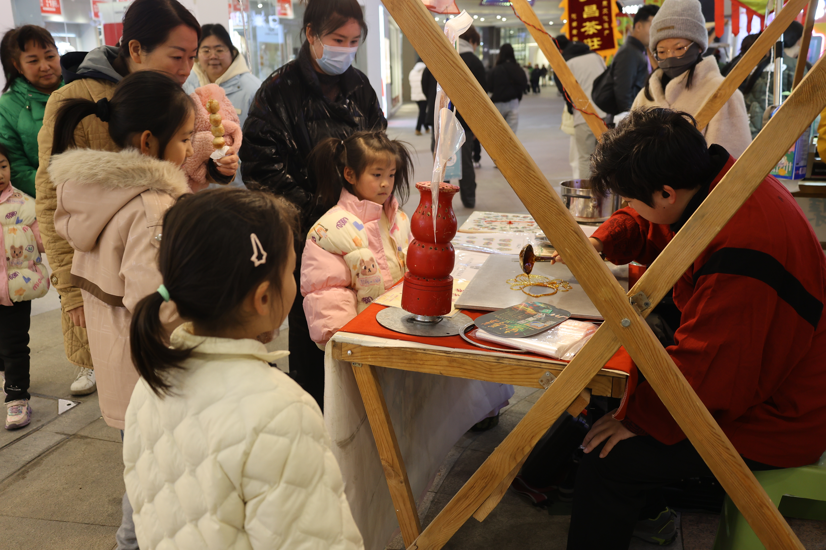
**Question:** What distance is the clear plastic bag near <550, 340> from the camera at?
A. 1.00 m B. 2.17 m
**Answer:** B.

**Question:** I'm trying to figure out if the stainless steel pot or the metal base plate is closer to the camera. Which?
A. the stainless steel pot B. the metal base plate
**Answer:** B.

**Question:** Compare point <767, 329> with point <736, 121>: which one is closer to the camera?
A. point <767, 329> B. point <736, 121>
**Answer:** A.

